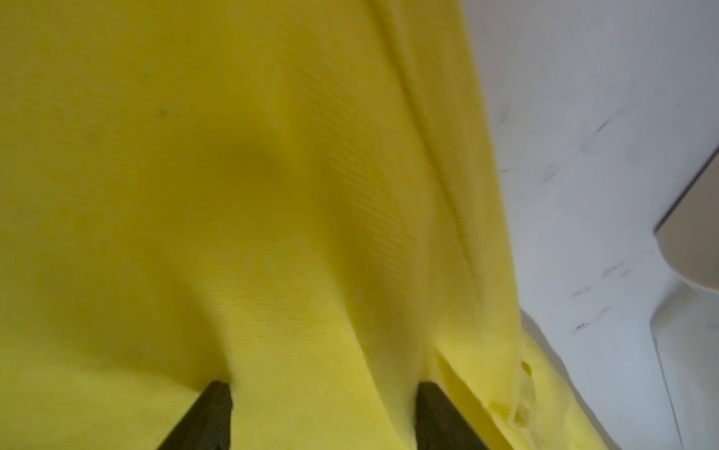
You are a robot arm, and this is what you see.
The real-world distance between the surface at column 108, row 150 and the surface at column 174, row 185 is approximately 1.4 cm.
In terms of distance to the camera, between the surface at column 174, row 185 and the surface at column 529, row 201 the larger belongs to the surface at column 529, row 201.
Between the surface at column 606, row 45 and the surface at column 108, row 150, the lens is nearest to the surface at column 108, row 150.
From where the picture was taken, the surface at column 201, row 359 is about 8.7 cm away.
